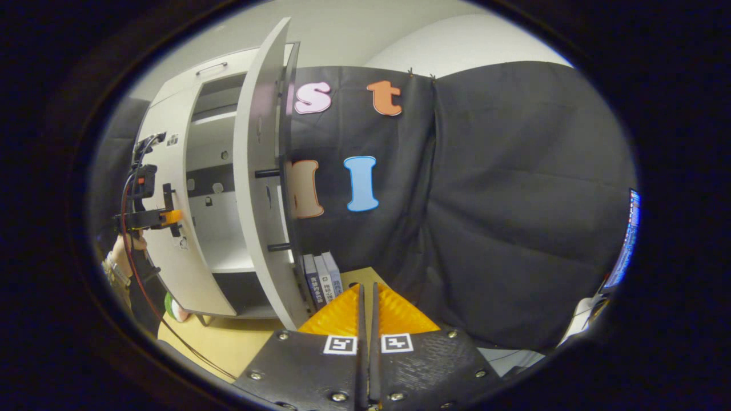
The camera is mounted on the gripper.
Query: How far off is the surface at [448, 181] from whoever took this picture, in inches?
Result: 36.5 in
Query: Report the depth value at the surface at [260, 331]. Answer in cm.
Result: 52.5 cm
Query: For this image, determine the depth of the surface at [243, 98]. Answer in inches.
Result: 4.9 in
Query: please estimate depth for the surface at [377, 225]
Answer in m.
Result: 0.996 m
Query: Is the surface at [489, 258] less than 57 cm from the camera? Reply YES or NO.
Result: NO
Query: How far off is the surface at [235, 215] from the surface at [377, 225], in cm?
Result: 71.0 cm
